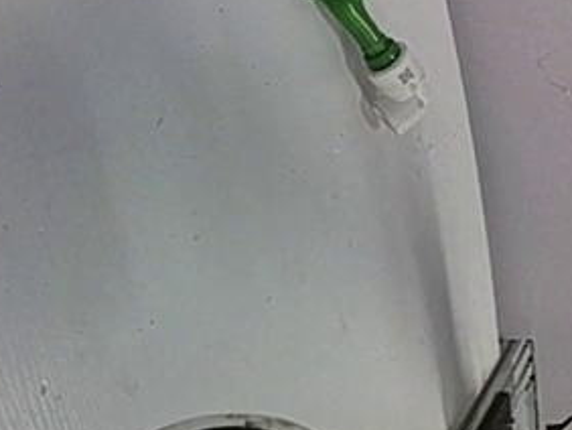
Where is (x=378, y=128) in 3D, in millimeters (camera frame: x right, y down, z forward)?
(74, -69, 550)

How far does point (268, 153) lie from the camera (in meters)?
0.42

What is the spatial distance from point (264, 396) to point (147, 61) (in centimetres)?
20.4

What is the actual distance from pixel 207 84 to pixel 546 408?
2.253 feet

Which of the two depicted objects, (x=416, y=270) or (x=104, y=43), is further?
(x=416, y=270)

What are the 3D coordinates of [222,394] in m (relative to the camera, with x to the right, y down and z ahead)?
(-0.034, 0.098, 0.367)

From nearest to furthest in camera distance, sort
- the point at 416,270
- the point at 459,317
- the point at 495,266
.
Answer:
1. the point at 416,270
2. the point at 459,317
3. the point at 495,266

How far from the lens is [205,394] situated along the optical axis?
35.5 cm

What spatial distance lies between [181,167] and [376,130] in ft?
0.77

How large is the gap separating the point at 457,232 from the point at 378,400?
0.23 metres

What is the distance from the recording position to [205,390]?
356mm

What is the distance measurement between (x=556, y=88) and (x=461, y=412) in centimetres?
36.6

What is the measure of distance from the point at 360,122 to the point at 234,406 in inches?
9.63

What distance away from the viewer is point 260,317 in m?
0.40

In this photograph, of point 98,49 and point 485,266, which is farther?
point 485,266

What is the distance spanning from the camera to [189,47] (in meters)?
0.36

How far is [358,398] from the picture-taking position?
0.50 m

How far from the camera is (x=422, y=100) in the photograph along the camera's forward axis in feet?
1.69

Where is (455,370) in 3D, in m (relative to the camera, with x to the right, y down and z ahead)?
(0.172, 0.156, 0.672)

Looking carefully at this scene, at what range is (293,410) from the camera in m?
0.43

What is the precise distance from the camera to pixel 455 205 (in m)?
0.70

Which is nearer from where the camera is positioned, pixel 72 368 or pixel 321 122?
pixel 72 368

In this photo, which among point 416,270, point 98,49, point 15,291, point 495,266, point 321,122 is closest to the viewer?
point 15,291
